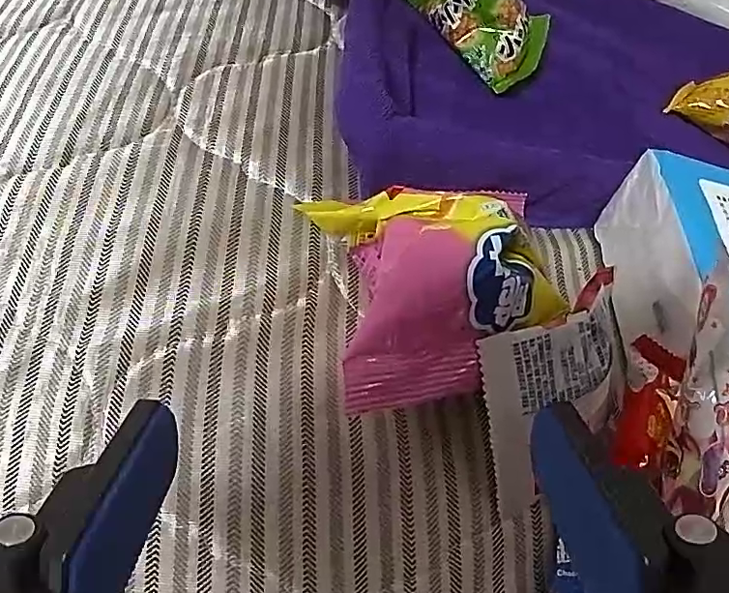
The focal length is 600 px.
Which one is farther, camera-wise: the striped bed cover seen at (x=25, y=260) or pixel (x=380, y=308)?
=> The striped bed cover seen at (x=25, y=260)
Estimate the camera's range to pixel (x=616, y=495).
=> 8.4cm
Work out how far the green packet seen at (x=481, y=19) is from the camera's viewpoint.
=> 29.5cm
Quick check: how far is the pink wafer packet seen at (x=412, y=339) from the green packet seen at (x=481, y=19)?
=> 21.6cm
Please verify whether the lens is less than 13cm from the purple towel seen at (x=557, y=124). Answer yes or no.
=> No
